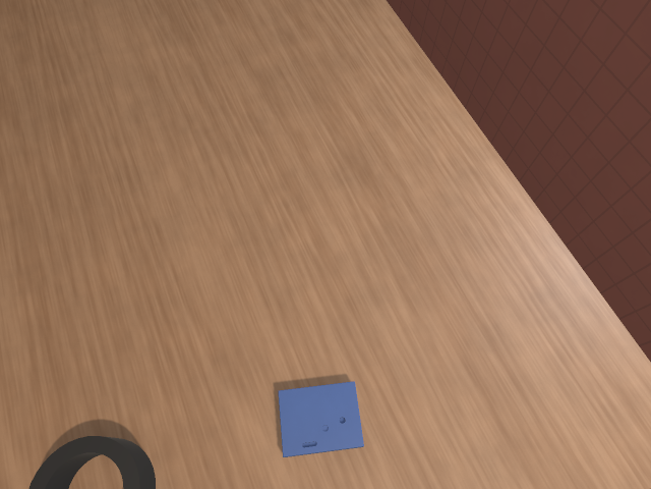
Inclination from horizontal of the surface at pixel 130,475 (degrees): 0 deg
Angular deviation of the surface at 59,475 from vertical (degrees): 1 deg
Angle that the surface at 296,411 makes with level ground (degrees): 0 deg
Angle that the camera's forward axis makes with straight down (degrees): 25 deg
